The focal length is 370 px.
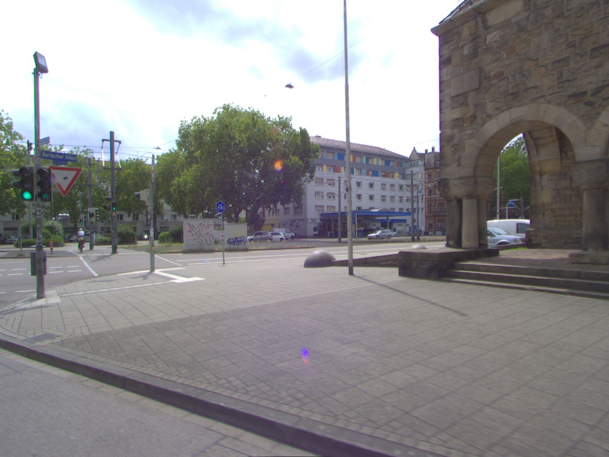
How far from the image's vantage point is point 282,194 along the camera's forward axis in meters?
56.0

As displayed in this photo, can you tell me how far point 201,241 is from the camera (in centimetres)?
2540

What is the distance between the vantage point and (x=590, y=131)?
320 inches

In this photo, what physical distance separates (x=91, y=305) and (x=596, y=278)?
967 centimetres

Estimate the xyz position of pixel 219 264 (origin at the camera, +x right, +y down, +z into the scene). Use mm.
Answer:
(-3933, 1602, 16904)

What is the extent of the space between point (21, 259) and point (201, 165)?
43.2 metres

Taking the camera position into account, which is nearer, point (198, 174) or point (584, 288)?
point (584, 288)

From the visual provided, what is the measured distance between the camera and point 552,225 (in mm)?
13540

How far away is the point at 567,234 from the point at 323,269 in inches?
328

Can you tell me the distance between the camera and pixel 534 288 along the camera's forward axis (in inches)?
293

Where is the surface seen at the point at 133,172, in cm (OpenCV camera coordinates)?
(-3430, -1074, 7317)

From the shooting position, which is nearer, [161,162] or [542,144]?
[542,144]

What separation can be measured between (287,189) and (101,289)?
4806 cm

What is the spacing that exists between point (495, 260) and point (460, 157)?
9.15 ft

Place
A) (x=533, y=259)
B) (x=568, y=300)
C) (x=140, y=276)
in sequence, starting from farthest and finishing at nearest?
1. (x=140, y=276)
2. (x=533, y=259)
3. (x=568, y=300)

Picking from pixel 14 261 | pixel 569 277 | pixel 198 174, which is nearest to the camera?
pixel 569 277

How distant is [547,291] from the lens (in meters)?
7.20

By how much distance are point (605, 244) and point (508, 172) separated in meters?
82.3

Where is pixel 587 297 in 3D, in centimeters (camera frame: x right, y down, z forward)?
(491, 116, 672)

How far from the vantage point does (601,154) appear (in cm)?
798

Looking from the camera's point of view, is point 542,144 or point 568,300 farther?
point 542,144

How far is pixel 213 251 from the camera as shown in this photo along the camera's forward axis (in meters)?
25.2

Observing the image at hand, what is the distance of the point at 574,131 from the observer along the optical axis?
835 cm
